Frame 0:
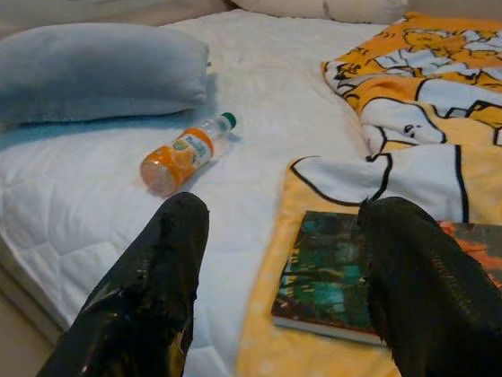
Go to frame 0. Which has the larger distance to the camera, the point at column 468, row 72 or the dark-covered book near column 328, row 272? I'd go with the point at column 468, row 72.
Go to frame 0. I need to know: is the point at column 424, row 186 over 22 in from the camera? no
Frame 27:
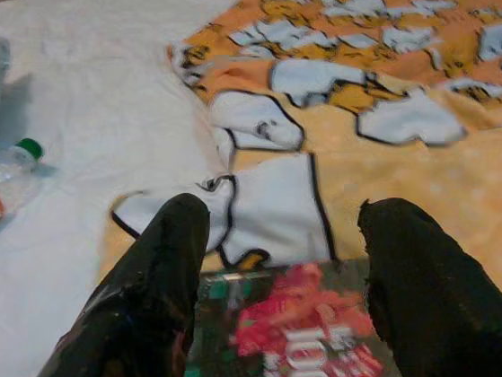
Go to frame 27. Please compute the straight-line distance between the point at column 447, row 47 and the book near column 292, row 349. Around 25.1 in.
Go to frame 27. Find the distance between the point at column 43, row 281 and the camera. I'd say 12.5 in.
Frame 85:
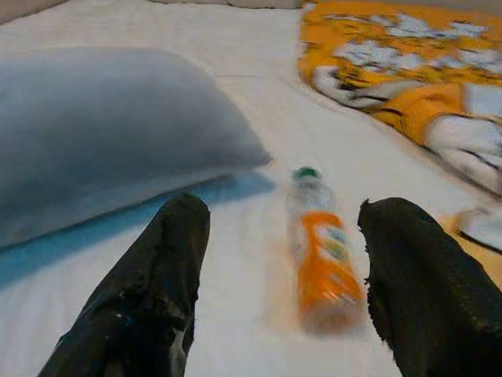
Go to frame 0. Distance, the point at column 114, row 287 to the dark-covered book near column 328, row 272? About 11.6 in.
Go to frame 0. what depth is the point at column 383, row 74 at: Close to 25.0 in.
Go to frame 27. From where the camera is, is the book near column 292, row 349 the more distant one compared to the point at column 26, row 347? no
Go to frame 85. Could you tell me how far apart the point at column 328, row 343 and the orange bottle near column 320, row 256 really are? They're about 2.8 in apart.
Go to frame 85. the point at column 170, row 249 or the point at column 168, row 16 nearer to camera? The point at column 170, row 249 is in front.
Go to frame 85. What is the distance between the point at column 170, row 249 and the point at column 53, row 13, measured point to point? Roughly 43.8 in.
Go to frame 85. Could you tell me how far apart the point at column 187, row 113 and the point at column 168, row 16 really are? I'd say 29.2 in.
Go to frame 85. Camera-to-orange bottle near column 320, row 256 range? Somewhere near 12.2 in.
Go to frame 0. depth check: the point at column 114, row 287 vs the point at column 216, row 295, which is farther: It's the point at column 216, row 295.
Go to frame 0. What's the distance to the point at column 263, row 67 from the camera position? It's roughly 34.1 in from the lens.
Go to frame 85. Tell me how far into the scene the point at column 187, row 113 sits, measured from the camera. The point at column 187, row 113 sits about 14.3 in away.
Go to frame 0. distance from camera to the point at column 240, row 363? Close to 12.2 in.
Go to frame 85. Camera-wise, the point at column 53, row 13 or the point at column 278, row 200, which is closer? The point at column 278, row 200 is closest.
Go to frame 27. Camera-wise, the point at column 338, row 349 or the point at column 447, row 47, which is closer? The point at column 338, row 349, by the look of it.
